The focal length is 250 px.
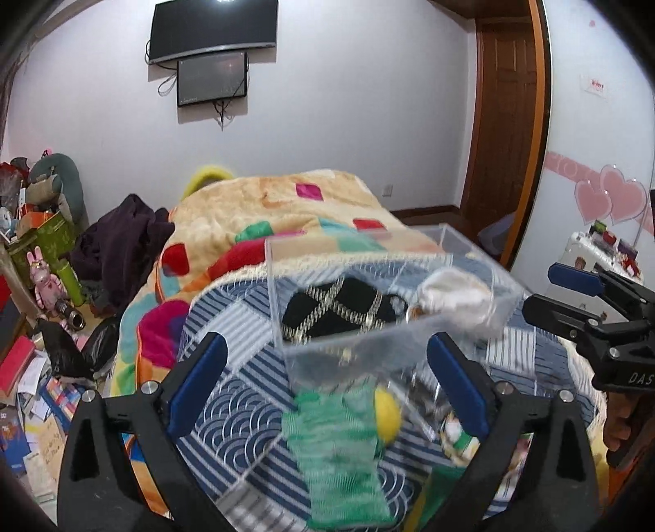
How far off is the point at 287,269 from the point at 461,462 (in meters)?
0.31

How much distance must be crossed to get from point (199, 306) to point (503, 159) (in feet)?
7.27

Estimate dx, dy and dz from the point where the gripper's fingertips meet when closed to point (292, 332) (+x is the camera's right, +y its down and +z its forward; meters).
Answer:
(-0.033, 0.028, 0.097)

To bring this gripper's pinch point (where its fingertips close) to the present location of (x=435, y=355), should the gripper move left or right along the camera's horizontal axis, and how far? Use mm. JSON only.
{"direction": "right", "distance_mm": 46}

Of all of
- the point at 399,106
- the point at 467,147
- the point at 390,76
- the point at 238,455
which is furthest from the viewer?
the point at 467,147

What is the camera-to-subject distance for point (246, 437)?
0.527 ft

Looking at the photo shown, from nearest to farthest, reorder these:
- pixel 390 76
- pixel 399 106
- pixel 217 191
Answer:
pixel 217 191
pixel 390 76
pixel 399 106

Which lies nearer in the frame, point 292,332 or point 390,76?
point 292,332

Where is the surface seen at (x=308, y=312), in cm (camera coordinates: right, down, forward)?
(-1.8, 4.6, 23.9)

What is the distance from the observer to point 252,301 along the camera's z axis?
0.30 meters

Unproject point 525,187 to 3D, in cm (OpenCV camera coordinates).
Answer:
(103.2, -40.3, 96.8)

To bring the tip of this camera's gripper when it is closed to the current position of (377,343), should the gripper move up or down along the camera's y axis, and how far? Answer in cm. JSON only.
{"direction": "down", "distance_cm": 2.5}

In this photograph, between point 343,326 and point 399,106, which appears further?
point 399,106

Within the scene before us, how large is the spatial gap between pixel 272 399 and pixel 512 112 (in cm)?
227.5

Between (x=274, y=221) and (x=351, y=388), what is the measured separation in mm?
473

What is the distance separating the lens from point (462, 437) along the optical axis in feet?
0.47

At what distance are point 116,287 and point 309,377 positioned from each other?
0.64 meters

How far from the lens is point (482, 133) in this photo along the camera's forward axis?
1668 millimetres

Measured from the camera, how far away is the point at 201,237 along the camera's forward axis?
1.897ft

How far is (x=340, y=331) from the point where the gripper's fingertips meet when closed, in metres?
0.11

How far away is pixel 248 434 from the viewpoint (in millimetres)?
163

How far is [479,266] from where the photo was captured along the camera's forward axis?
274mm

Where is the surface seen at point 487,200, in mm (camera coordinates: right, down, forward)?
(1395, -560, 1832)

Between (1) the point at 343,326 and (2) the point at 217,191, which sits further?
(2) the point at 217,191

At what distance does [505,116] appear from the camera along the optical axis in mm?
1372

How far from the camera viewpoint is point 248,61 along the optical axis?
3.333 feet

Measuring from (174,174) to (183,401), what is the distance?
61.07 inches
